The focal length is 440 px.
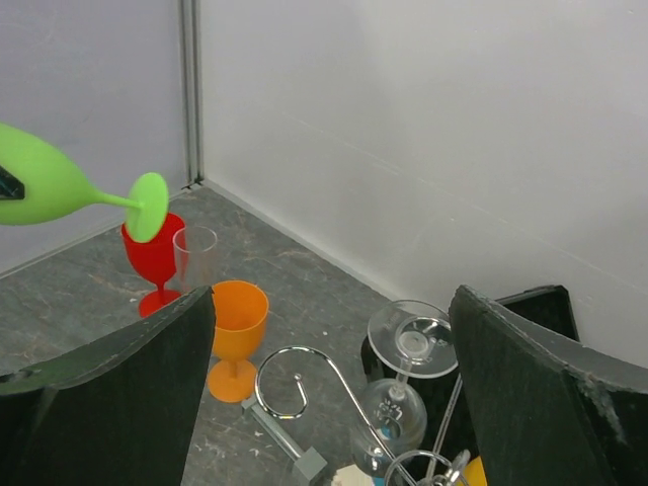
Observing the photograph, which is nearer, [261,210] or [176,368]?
[176,368]

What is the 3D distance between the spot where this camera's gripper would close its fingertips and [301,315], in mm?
622

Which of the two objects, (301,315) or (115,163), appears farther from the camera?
(115,163)

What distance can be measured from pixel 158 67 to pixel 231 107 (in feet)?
0.505

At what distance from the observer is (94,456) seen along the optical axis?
7.5 centimetres

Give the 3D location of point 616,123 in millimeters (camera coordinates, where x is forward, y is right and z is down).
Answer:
(513, 353, -145)

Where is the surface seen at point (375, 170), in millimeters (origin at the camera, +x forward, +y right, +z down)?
(756, 89, -125)

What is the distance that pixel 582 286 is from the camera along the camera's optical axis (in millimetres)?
620

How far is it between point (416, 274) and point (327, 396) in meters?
0.280

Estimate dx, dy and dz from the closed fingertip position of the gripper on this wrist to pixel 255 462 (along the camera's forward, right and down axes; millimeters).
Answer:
(410, -90, 264)

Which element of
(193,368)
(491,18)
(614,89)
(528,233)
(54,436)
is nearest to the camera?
(54,436)

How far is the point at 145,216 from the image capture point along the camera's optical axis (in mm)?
452

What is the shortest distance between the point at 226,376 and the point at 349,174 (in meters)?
0.400

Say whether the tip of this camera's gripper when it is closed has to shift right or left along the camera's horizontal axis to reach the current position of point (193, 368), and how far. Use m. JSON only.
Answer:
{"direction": "left", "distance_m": 0.040}

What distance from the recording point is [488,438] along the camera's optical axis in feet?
0.362

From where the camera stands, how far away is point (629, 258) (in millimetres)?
567

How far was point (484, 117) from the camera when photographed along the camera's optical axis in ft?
1.990

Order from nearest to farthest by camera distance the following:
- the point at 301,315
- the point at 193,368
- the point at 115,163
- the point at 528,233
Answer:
the point at 193,368, the point at 528,233, the point at 301,315, the point at 115,163

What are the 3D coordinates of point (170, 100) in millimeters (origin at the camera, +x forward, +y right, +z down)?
(918, -318, -296)

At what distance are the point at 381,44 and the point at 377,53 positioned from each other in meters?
0.015

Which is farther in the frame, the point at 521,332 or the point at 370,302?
the point at 370,302

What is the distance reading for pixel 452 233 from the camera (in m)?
0.715

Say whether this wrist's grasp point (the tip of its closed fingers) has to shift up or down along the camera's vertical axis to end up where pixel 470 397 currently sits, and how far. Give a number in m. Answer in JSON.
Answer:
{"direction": "down", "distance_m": 0.028}

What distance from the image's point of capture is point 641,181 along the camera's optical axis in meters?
0.522

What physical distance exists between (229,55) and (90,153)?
1.058ft

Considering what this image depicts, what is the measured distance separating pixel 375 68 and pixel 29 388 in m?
0.688

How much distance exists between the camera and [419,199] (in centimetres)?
72.7
